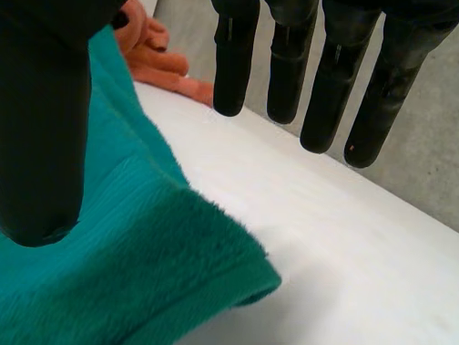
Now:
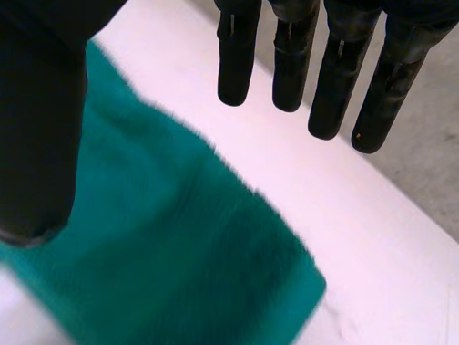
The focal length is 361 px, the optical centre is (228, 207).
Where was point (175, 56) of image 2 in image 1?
[358, 219]
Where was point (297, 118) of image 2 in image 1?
out of view
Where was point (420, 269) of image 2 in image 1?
out of view
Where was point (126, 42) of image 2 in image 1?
[322, 218]
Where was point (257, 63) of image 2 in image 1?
[399, 198]
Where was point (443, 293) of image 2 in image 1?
out of view
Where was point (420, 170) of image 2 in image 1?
out of view
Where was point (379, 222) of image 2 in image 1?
out of view
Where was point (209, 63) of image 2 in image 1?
[381, 216]
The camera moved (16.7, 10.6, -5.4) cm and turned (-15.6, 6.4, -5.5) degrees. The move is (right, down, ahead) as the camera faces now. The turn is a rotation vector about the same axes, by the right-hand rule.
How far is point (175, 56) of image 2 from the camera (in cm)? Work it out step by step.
Match in image 1: (358, 219)
Lens distortion: small
Corrected for the turn = (358, 219) rotated by (15.6, -6.4, 5.5) degrees = (319, 131)
Shift in x = 319 - 175 = 144 px
Pixels from centre = 319 - 228 = 91 px
Depth = (focal length × move right - pixels from centre × move ahead) / shift = (361 × 16.7 - 91 × (-5.4)) / 144 = (6028.7 - (-491.4)) / 144 = 6520.1 / 144 = 45.3 cm
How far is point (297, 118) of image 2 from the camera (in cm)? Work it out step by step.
Match in image 1: out of view, so can't triangulate
Depth by eye ≈ 54.7 cm
